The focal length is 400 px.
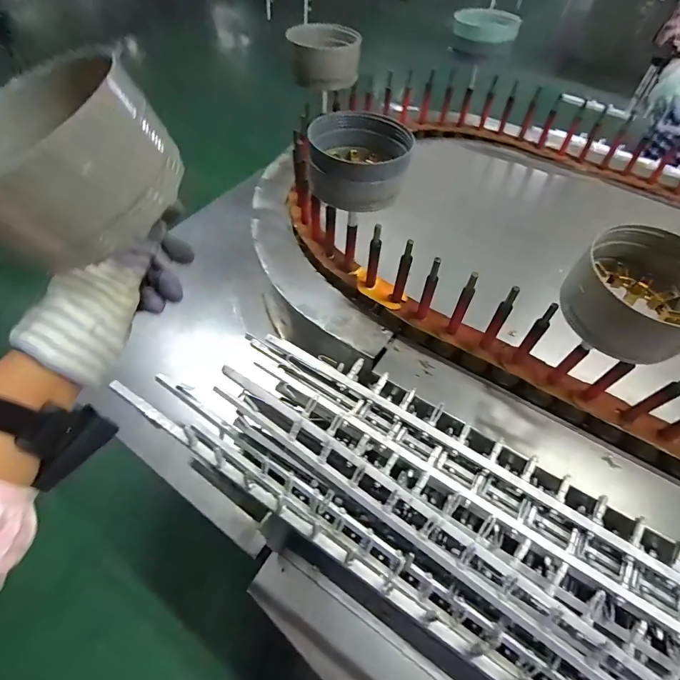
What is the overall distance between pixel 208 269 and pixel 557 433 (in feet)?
2.862

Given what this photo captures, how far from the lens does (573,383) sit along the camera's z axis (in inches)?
22.18

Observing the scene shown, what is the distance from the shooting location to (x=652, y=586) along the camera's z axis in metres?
0.492

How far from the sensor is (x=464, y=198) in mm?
1139

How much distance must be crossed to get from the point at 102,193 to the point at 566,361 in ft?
1.829

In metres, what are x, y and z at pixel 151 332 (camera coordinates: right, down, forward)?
(-0.401, -0.016, 0.851)

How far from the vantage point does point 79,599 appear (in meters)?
1.028

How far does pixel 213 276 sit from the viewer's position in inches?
40.01

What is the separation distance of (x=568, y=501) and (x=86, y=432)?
0.595 meters

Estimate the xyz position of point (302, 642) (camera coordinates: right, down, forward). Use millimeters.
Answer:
(-54, 436, 578)

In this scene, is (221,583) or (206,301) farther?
(221,583)

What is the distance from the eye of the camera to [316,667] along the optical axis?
561mm

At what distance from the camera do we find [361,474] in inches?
21.42

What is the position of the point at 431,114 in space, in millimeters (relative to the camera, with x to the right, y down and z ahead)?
(240, -589, 1048)

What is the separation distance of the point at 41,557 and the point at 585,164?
1.640 m

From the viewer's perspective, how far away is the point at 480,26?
84.4 centimetres

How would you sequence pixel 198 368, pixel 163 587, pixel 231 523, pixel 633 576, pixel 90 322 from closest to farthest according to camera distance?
pixel 90 322, pixel 633 576, pixel 231 523, pixel 198 368, pixel 163 587

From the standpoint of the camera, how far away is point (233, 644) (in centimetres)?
111.6

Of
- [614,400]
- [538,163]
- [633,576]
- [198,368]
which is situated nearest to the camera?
[633,576]

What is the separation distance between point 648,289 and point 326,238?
46.1cm

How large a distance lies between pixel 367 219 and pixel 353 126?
2.219 ft

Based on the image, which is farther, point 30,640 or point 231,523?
point 30,640

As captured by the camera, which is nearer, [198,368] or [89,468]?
[198,368]
